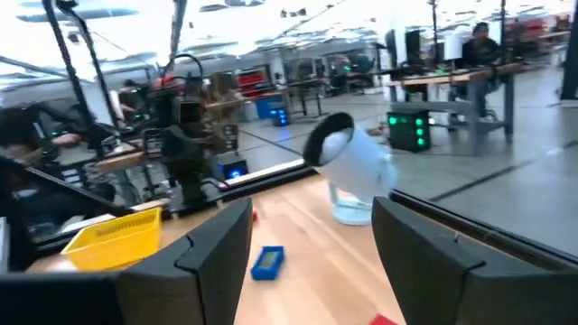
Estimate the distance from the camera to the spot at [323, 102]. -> 574 centimeters
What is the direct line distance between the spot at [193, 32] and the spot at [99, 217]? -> 506 centimeters
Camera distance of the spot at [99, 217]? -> 74 centimeters
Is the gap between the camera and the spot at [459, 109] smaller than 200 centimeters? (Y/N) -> N
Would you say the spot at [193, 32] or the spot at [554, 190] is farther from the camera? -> the spot at [193, 32]
